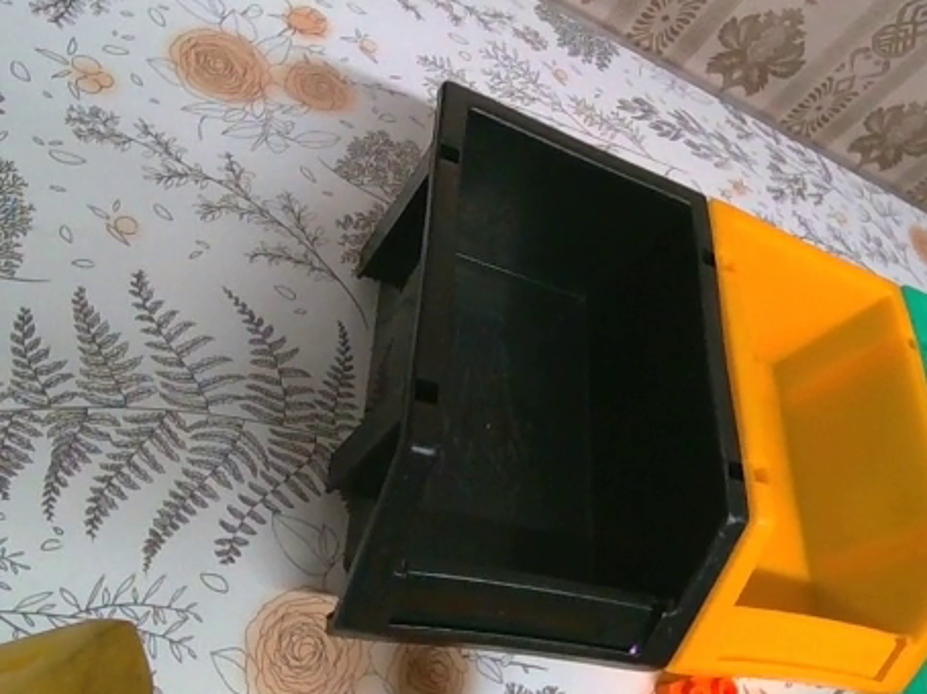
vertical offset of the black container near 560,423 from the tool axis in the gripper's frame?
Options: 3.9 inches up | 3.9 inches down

3.9 inches down

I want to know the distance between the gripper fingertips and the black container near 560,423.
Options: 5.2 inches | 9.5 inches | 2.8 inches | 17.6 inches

9.5 inches

